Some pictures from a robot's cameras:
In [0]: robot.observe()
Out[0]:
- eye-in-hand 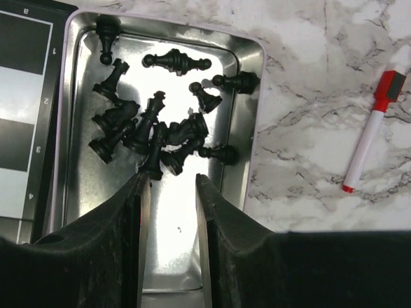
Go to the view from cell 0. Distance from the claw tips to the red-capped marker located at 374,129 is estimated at 8 inches.
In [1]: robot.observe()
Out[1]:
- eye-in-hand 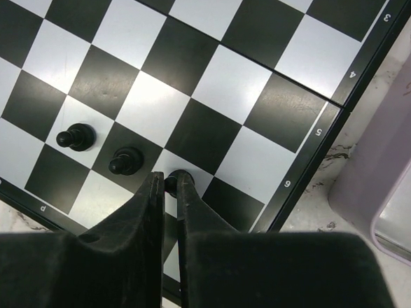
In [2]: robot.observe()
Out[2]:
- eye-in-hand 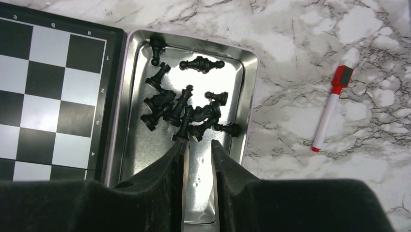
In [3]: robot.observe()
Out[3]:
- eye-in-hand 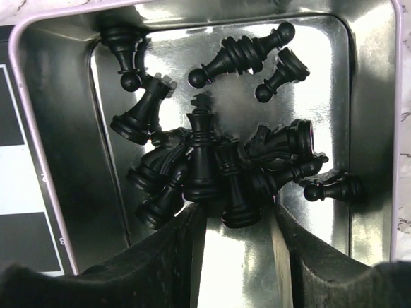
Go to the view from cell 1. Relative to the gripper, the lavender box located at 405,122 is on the right.
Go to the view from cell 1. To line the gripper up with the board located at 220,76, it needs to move 1 inch right.
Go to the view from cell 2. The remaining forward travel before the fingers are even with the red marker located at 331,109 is 3 inches.
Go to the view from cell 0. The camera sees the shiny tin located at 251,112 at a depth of 8 inches.
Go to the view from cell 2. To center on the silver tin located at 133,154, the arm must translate left.
